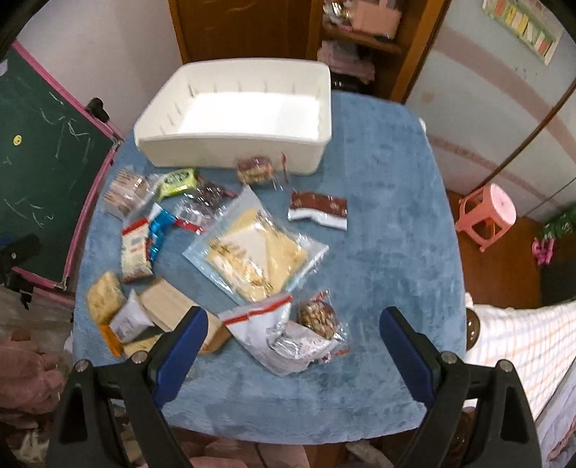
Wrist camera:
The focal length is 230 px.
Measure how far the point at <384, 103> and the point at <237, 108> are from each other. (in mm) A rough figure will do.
About 336 millimetres
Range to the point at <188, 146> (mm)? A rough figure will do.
About 297 millimetres
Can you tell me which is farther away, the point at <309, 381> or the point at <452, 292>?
The point at <452, 292>
